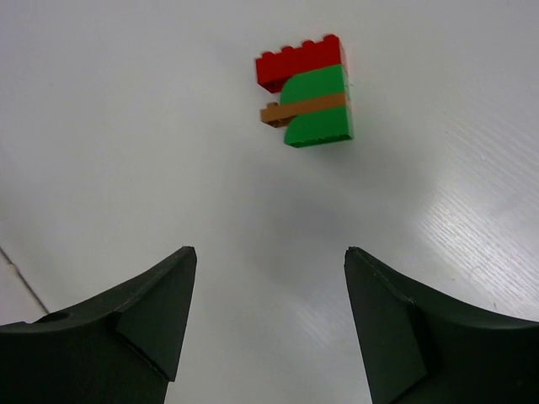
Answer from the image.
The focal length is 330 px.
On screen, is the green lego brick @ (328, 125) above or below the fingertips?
Above.
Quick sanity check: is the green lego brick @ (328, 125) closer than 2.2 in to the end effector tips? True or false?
False.
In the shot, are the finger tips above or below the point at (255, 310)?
Above.
